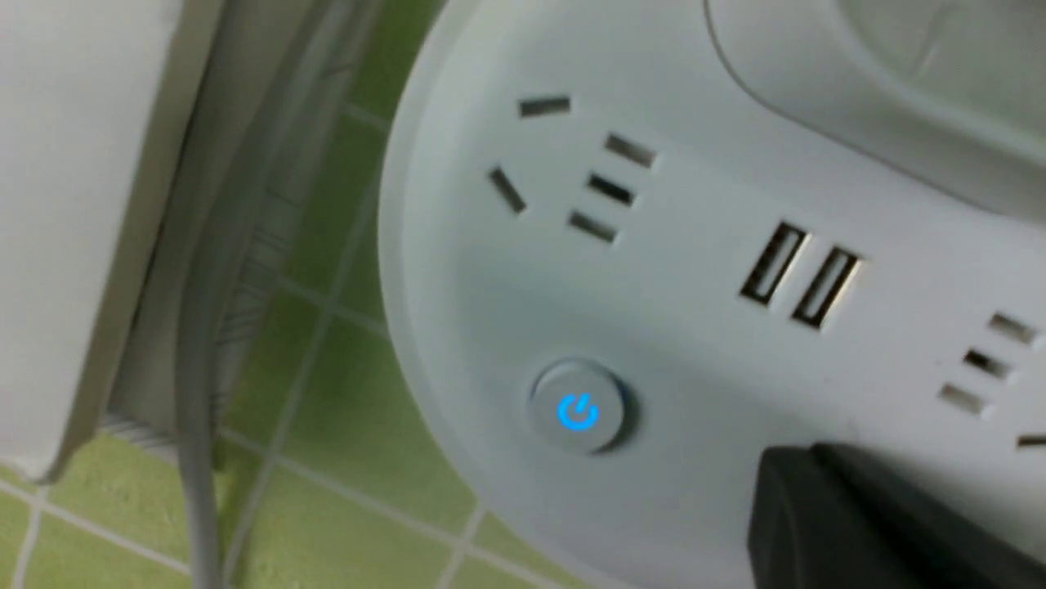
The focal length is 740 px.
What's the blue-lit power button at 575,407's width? 1.5 centimetres.
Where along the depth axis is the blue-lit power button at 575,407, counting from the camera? 12.0 centimetres.
